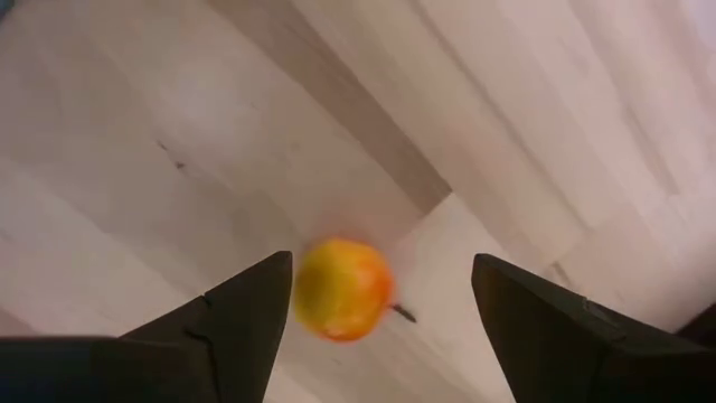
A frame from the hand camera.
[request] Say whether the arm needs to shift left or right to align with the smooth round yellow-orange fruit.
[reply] Left.
